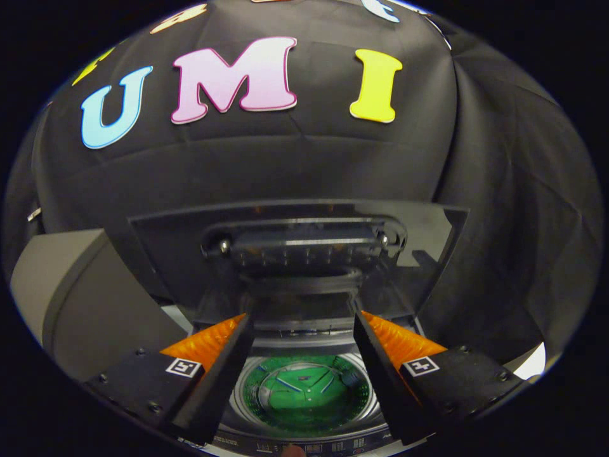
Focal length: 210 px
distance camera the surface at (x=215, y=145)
It's roughly 49.0 cm from the lens.

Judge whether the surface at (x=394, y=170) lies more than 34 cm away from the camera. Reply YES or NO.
YES.

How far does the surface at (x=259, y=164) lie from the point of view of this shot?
Estimated at 54.6 cm.

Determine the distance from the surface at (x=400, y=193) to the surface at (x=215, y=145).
61.7 cm

